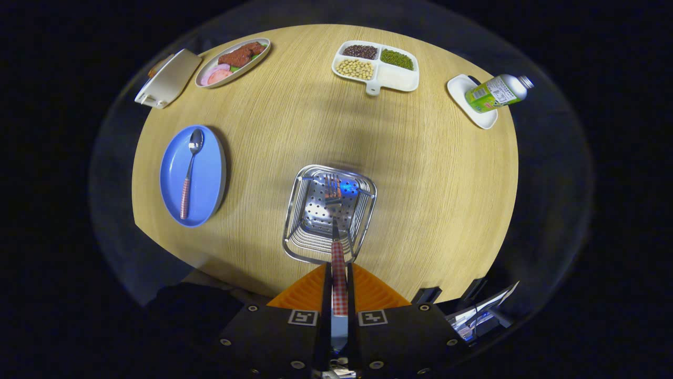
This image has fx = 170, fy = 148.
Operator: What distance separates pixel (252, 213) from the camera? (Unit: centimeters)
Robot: 25 cm
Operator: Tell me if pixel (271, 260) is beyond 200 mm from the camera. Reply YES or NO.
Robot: YES
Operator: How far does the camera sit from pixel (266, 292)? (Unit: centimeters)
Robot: 28 cm
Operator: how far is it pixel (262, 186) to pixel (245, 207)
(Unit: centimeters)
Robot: 5 cm
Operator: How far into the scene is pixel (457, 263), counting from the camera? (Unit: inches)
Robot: 11 in
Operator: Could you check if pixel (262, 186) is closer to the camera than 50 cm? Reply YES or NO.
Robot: YES
